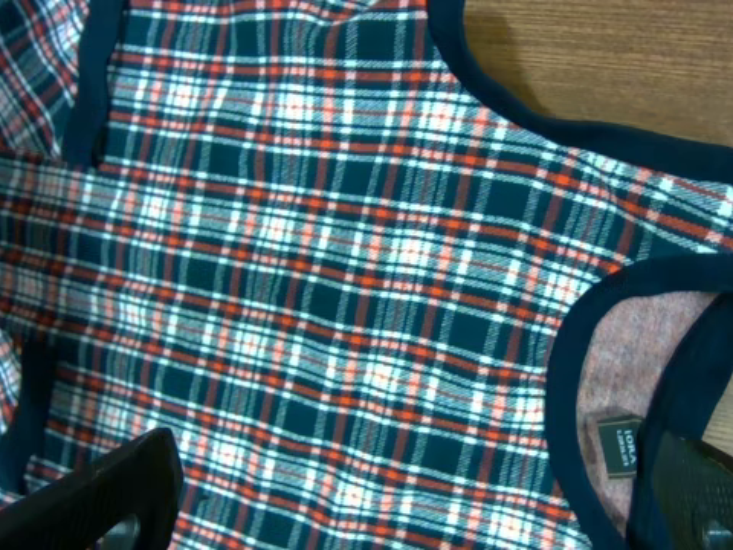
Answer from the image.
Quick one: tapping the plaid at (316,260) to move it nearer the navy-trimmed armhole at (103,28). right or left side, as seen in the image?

Right.

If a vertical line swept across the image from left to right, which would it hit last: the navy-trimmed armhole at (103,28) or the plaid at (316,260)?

The plaid.

